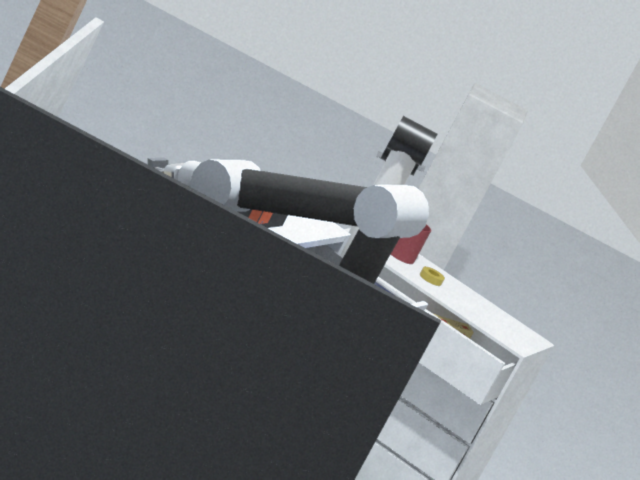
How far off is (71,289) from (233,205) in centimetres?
34.3

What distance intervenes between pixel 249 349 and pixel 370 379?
9.01 inches

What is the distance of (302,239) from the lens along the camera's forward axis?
17.163 feet

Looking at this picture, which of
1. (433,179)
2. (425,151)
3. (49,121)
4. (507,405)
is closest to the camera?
(49,121)

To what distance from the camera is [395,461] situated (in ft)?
20.896

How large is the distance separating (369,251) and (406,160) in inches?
28.08

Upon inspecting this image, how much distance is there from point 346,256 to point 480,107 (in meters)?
2.880

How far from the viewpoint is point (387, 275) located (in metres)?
6.460

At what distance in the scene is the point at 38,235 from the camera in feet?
15.364

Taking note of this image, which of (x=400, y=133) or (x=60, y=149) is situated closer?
(x=60, y=149)

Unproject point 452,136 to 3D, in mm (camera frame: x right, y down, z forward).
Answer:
(393, -307, 7575)

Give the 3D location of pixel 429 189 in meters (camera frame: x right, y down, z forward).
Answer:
(0.327, -0.151, 7.632)

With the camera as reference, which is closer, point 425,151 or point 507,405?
point 425,151

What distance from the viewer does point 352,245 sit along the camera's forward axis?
471.2 cm

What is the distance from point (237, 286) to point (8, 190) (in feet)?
1.493

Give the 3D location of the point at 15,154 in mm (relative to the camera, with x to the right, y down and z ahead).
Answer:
(-554, -156, 4647)

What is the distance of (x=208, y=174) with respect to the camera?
477.0cm

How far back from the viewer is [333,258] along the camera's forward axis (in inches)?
211.85

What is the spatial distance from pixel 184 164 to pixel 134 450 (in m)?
0.560

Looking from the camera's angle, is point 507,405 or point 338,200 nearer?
point 338,200

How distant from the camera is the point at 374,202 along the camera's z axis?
15.277ft

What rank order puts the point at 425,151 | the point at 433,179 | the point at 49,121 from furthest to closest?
the point at 433,179 → the point at 425,151 → the point at 49,121

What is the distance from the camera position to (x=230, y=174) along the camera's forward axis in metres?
4.745
